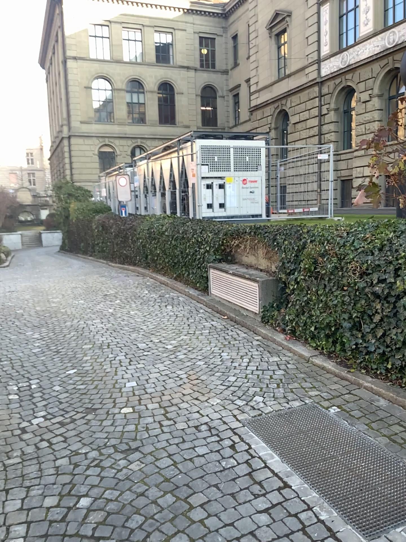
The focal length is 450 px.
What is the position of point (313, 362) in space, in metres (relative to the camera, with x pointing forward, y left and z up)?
(4.40, -1.08, -0.95)

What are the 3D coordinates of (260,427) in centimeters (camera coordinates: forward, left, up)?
(321, -41, -116)

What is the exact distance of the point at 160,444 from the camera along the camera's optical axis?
120 inches

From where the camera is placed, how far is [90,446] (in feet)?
10.1

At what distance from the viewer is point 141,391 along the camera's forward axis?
155 inches

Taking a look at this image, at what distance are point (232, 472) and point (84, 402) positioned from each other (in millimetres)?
1573

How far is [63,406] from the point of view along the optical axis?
145 inches

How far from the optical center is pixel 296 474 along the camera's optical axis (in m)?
2.65

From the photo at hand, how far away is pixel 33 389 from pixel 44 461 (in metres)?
1.25

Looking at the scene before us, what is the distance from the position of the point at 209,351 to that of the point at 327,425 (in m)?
1.88

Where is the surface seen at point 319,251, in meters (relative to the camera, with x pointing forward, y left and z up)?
(4.55, -1.18, 0.13)

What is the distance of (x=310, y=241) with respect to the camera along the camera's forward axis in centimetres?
480

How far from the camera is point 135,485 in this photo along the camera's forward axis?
2.63m

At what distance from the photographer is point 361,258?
13.3 feet

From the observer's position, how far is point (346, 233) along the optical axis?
4.38 meters

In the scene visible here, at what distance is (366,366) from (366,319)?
1.33ft

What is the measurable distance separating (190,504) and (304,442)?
36.4 inches
